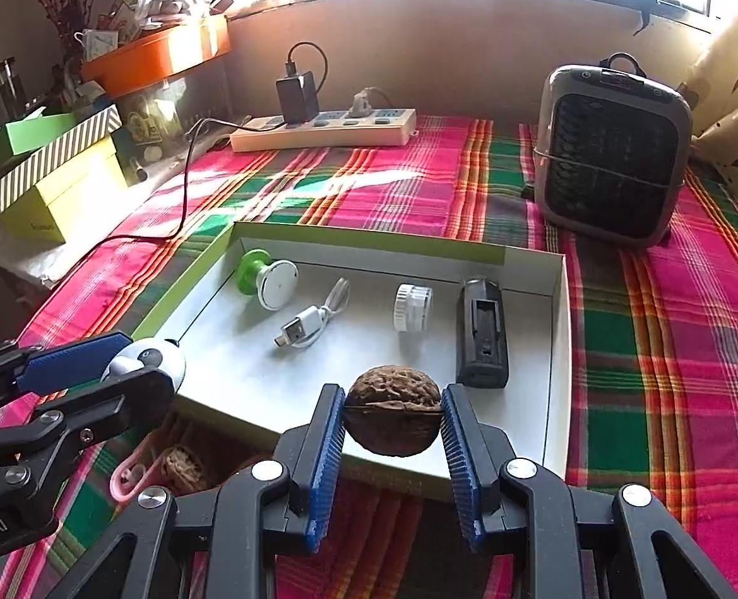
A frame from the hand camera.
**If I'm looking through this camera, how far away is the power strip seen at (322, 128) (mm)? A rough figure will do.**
453 millimeters.

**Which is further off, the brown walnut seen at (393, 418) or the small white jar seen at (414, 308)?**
The small white jar.

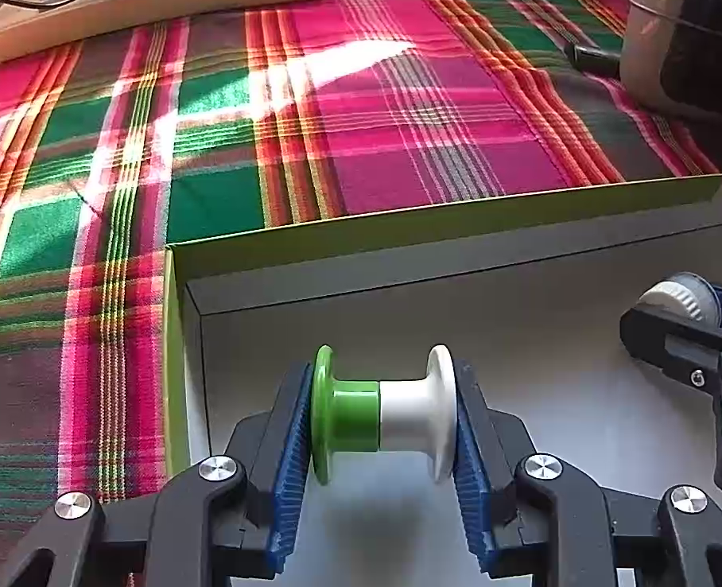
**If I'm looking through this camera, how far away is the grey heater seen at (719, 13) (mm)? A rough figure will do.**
167 millimeters.

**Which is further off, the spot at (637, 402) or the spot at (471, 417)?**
The spot at (637, 402).

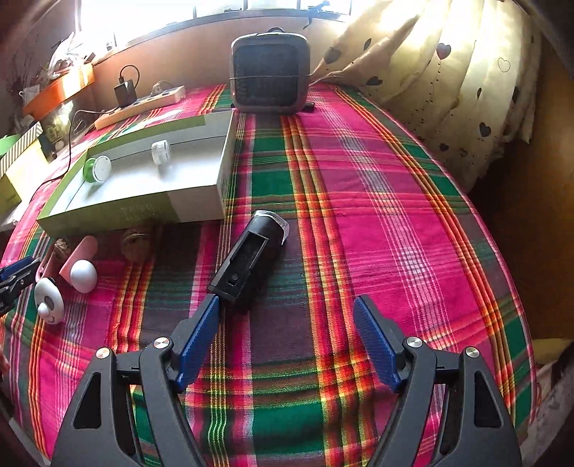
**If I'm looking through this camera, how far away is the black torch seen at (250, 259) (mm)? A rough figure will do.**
132 millimeters.

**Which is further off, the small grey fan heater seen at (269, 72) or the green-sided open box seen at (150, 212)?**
The small grey fan heater.

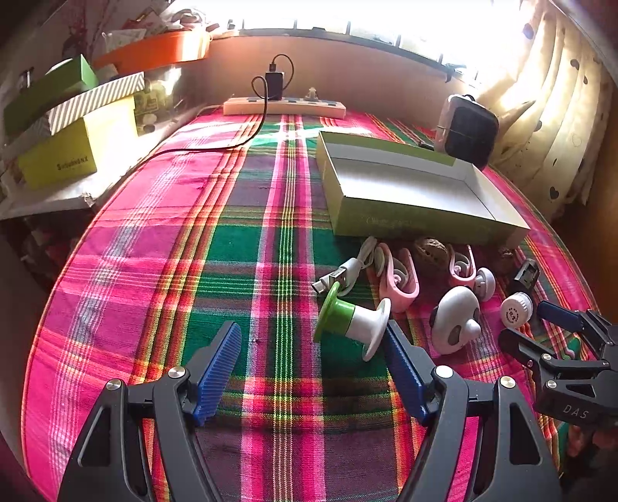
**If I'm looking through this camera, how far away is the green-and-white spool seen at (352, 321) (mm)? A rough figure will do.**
105 millimeters.

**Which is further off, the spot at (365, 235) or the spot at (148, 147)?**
The spot at (148, 147).

